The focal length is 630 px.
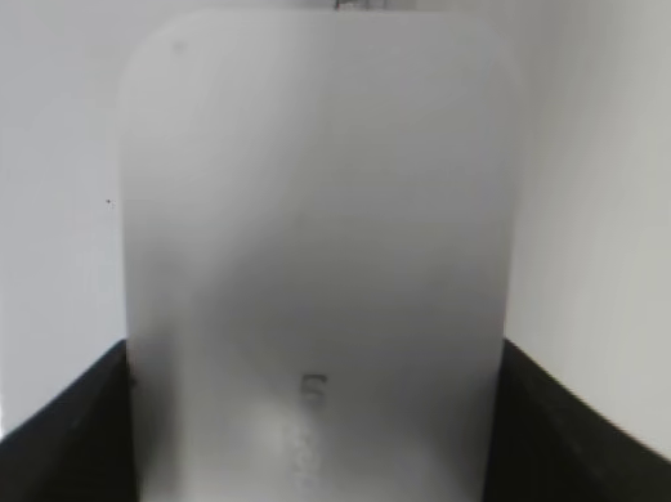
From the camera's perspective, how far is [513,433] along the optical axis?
3.76 inches

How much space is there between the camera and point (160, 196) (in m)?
0.09

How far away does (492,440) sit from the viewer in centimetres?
10.5

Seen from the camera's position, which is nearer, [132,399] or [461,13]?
[132,399]

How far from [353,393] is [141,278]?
0.04 m

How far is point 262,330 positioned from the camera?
9.8 cm

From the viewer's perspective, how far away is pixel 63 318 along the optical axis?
0.27 meters

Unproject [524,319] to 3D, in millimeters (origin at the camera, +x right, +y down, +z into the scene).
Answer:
(78, 28, 265)

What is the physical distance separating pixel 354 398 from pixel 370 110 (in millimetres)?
45

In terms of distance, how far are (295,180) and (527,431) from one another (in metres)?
0.05

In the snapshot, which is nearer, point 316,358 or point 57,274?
point 316,358

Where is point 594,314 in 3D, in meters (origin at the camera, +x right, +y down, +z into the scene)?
(0.105, 0.026, 0.263)

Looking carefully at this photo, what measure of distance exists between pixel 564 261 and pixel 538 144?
4.9 cm

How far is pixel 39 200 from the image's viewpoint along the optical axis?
0.26 metres

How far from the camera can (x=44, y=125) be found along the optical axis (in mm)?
257

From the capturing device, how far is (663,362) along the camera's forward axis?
265mm

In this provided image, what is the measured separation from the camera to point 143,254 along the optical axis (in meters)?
0.10

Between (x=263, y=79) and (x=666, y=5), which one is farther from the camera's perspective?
(x=666, y=5)

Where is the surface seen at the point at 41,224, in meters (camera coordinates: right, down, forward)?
(-0.124, -0.011, 0.265)

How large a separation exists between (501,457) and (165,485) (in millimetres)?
55

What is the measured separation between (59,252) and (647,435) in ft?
0.85
